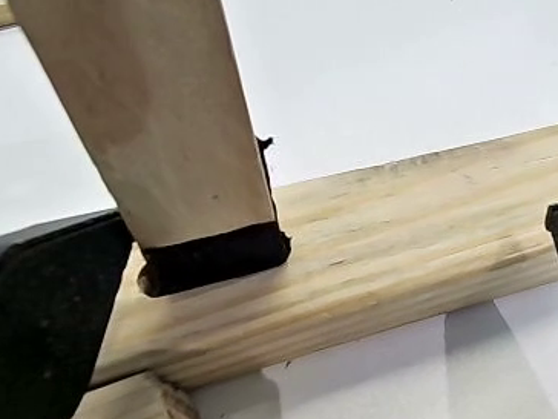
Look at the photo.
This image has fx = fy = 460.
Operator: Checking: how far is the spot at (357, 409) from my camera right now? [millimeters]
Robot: 94
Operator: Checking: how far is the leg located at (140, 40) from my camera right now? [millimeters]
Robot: 68
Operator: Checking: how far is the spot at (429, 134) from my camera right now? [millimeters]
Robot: 145
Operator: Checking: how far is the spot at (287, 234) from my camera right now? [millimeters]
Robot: 110
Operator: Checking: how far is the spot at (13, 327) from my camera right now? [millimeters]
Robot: 69
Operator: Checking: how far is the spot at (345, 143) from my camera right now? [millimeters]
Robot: 148
